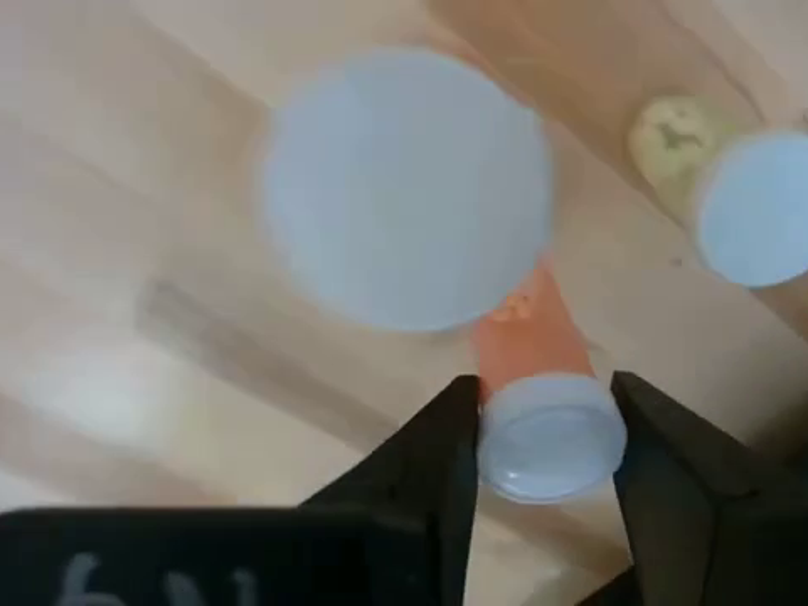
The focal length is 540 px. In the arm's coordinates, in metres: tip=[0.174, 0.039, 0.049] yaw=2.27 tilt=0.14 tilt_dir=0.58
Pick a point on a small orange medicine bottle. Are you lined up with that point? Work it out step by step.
Small orange medicine bottle: at (522, 329)
Going straight down, the gripper lands at: (538, 397)
Error right in the picture: about -0.004 m
Error up in the picture: about 0.014 m
Picture right, in the arm's axes = (cos(yaw), sin(yaw)) = (cos(2.27), sin(2.27)) = (-0.644, 0.765)
Picture up, in the arm's axes = (-sin(yaw), cos(yaw)) = (-0.765, -0.644)
Move = error right * picture right + error up * picture up = -0.004 * (-0.644, 0.765) + 0.014 * (-0.765, -0.644) = (-0.008, -0.012) m
Target = tip + move = (0.174, 0.039) + (-0.008, -0.012) = (0.166, 0.027) m
Distance to move = sqrt((-0.008)^2 + (-0.012)^2) = 0.014 m
Lined up (within 0.02 m)? 0.014 < 0.02, so yes
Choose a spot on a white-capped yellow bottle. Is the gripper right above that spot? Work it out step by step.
White-capped yellow bottle: at (770, 206)
Going straight down, the gripper lands at: (538, 397)
Error right in the picture: about 0.038 m
Error up in the picture: about 0.040 m
Picture right, in the arm's axes = (cos(yaw), sin(yaw)) = (cos(2.27), sin(2.27)) = (-0.644, 0.765)
Picture up, in the arm's axes = (-sin(yaw), cos(yaw)) = (-0.765, -0.644)
Move = error right * picture right + error up * picture up = 0.038 * (-0.644, 0.765) + 0.040 * (-0.765, -0.644) = (-0.055, 0.003) m
Target = tip + move = (0.174, 0.039) + (-0.055, 0.003) = (0.119, 0.042) m
Distance to move = sqrt((-0.055)^2 + 0.003^2) = 0.055 m
Lined up (within 0.02 m)? 0.055 >= 0.02, so no
